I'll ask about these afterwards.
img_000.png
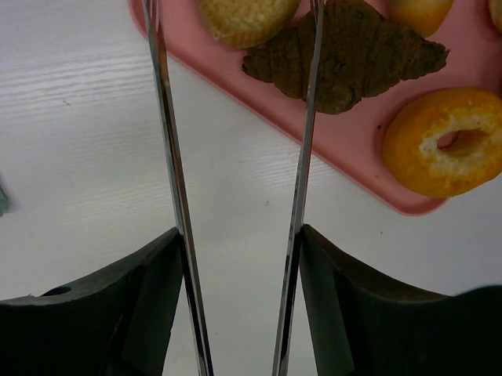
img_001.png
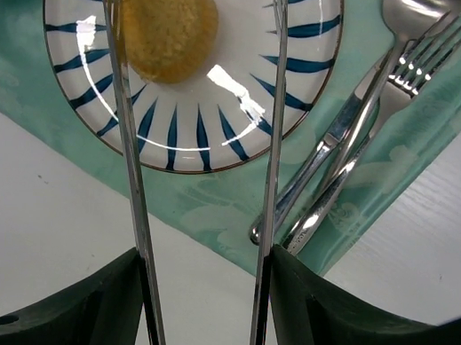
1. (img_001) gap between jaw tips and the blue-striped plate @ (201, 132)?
13.1 centimeters
